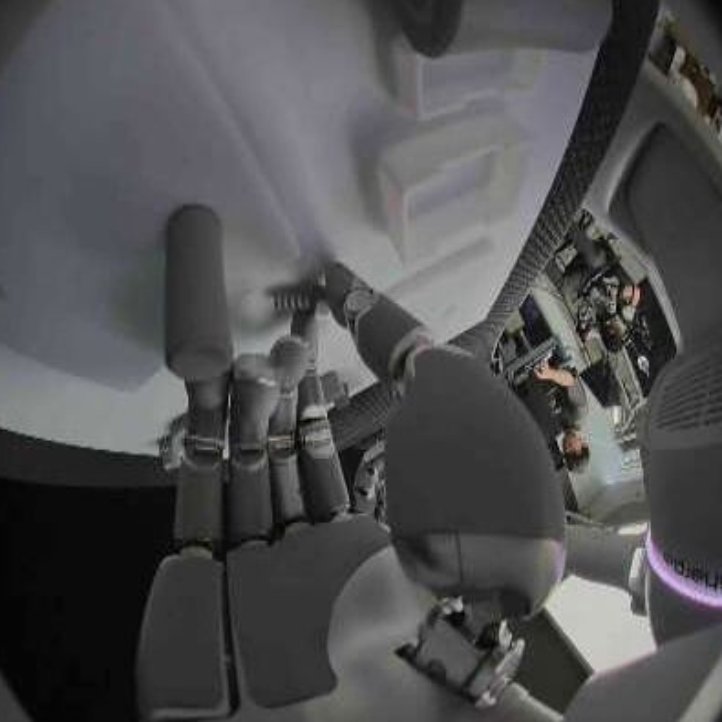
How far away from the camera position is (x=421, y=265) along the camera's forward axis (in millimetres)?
151

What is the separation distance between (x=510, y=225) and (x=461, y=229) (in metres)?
0.078

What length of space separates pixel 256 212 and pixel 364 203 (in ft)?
0.160

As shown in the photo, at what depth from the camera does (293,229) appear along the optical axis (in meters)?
0.093

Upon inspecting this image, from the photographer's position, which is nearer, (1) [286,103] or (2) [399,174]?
(1) [286,103]

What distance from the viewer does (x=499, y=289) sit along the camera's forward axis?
0.788 feet

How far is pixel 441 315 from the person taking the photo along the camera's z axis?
0.715 feet

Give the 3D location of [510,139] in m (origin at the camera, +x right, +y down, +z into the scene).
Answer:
(0.061, -0.073, 0.076)

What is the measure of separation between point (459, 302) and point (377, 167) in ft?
0.489

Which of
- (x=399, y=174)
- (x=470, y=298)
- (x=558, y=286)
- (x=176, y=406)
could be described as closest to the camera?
(x=399, y=174)

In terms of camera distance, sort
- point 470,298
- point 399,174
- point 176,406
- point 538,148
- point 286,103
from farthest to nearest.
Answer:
point 470,298 → point 176,406 → point 538,148 → point 399,174 → point 286,103

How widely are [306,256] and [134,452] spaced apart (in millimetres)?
220

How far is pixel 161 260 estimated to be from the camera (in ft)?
0.200

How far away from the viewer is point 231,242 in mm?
71

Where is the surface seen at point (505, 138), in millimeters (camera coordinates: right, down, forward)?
(59, -73, 76)

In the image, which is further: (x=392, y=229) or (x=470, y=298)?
(x=470, y=298)

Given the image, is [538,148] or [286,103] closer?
[286,103]

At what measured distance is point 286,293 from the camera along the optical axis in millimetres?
118

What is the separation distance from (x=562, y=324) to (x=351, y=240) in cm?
299.6

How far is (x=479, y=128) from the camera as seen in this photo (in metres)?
0.079

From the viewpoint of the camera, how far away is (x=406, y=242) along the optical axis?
3.85 inches

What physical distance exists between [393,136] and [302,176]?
0.036 meters

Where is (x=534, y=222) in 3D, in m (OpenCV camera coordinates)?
(0.139, -0.090, 0.159)
